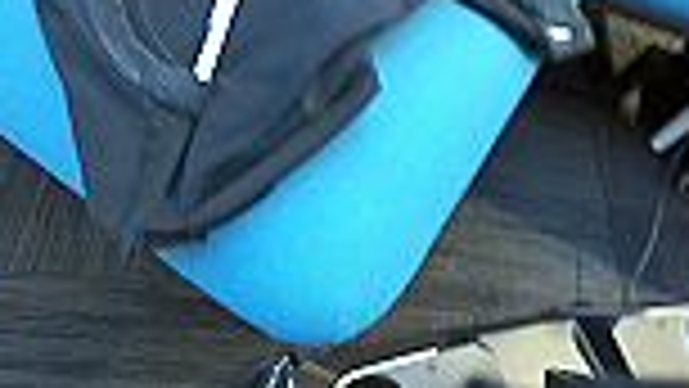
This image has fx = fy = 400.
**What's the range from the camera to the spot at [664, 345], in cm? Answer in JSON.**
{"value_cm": 57.5}

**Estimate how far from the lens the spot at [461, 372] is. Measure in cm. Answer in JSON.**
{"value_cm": 47.9}

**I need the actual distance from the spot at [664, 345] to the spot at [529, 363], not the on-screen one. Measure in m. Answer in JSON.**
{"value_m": 0.201}

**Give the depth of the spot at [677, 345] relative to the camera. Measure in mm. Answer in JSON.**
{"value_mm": 581}

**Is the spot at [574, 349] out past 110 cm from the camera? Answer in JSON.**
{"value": false}

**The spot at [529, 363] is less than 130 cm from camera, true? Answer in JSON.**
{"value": true}

